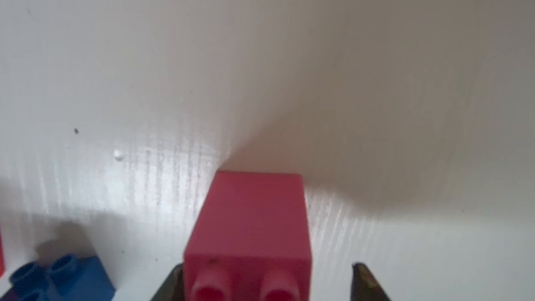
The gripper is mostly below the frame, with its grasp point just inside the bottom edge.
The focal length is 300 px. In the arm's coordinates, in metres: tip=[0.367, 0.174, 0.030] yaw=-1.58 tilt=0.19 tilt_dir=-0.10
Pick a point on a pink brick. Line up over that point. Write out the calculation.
Pink brick: at (249, 219)
Going straight down, the gripper lands at: (270, 286)
Offset right in the image ≈ -0.006 m
Offset up in the image ≈ 0.026 m
Image right, in the arm's axes = (cos(yaw), sin(yaw)) = (cos(-1.58), sin(-1.58)) = (-0.009, -1.000)
Image up, in the arm's axes = (-sin(yaw), cos(yaw)) = (1.000, -0.009)
Move = offset right * image right + offset up * image up = -0.006 * (-0.009, -1.000) + 0.026 * (1.000, -0.009) = (0.026, 0.006) m
Goal = tip + move = (0.367, 0.174) + (0.026, 0.006) = (0.393, 0.180) m
Distance to move = sqrt(0.026^2 + 0.006^2) = 0.027 m
Lined up before the move (within 0.02 m)? 0.027 >= 0.02, so no
